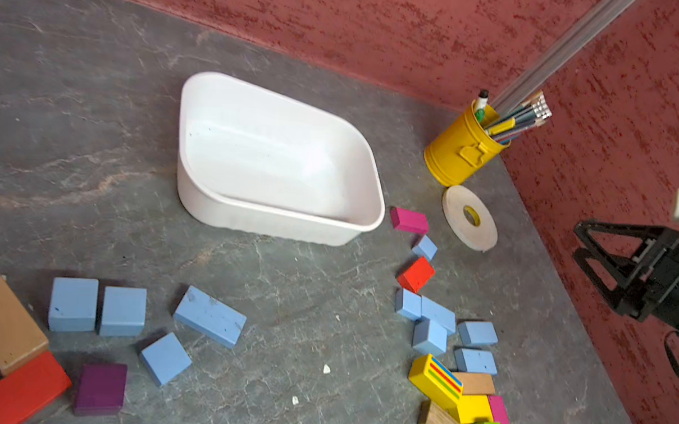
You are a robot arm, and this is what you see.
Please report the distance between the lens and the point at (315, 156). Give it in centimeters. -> Somewhere near 53.8 cm.
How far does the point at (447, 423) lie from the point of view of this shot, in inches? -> The depth is 16.6 in.
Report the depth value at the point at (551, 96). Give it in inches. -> Approximately 34.5 in.
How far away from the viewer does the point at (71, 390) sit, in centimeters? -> 26.5 cm.
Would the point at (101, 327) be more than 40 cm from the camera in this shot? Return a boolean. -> False
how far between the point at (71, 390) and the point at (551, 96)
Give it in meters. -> roughly 0.971 m
